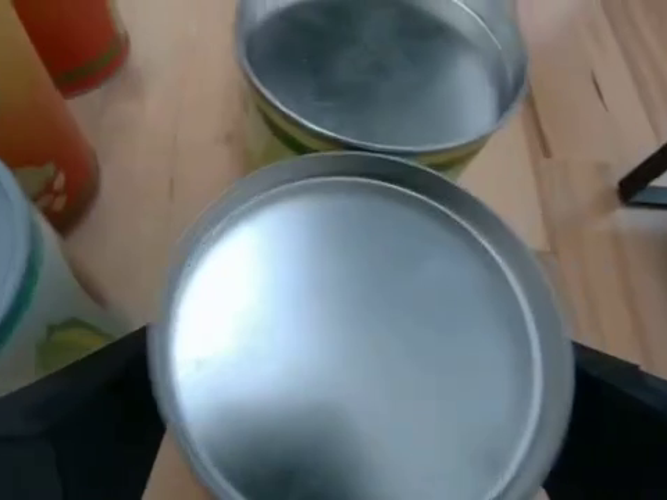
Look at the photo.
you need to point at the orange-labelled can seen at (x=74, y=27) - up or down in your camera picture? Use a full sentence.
In the camera picture, the jaws need to travel toward the orange-labelled can seen at (x=74, y=27) by going up.
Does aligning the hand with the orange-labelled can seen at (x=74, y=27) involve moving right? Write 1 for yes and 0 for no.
0
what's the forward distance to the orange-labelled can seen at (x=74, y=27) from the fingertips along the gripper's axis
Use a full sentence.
Only counting the approach direction, the orange-labelled can seen at (x=74, y=27) is forward of the fingertip plane by 11.1 centimetres.
